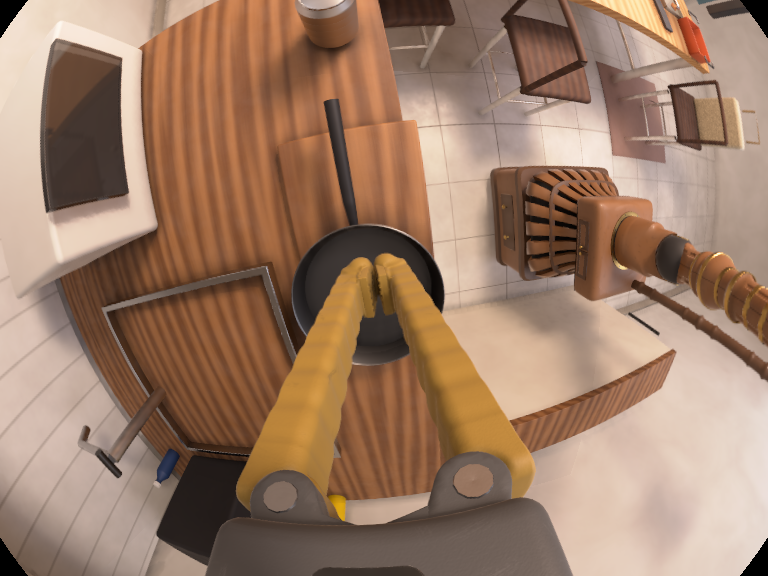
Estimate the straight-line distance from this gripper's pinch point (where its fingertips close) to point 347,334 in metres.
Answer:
0.091

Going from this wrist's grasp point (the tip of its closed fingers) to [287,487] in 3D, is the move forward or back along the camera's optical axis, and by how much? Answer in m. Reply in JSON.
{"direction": "back", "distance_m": 0.182}

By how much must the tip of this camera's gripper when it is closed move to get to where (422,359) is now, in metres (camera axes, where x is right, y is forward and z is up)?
(0.022, -0.126, -0.035)

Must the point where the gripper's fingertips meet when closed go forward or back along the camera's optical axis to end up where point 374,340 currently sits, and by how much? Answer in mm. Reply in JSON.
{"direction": "forward", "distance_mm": 302}

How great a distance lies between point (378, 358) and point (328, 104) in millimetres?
438

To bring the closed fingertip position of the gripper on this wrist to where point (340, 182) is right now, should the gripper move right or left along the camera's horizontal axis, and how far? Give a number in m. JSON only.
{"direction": "left", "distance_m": 0.055}

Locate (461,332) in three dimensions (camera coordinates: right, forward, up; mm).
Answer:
(381, 1310, -219)

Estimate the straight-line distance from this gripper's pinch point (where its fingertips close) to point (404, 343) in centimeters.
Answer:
31.2

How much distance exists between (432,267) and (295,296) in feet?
0.783

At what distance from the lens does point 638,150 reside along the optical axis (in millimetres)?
1176

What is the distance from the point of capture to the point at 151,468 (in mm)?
680

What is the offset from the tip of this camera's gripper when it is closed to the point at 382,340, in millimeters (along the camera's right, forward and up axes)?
(4, 303, -110)

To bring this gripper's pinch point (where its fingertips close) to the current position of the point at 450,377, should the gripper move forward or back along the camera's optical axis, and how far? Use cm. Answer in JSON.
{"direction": "back", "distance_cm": 14.4}

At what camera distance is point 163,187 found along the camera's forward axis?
418 millimetres

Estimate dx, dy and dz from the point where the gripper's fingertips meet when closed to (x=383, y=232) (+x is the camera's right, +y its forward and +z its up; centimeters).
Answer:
(0.6, 22.7, 8.7)

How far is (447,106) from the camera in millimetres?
1146

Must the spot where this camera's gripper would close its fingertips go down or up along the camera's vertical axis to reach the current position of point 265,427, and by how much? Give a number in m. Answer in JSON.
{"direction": "down", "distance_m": 0.052}

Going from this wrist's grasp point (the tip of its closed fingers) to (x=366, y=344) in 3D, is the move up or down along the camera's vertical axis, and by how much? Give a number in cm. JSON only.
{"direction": "down", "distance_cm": 11.8}

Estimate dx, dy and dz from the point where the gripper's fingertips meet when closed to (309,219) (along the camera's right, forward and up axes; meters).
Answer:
(-0.121, 0.217, 0.111)
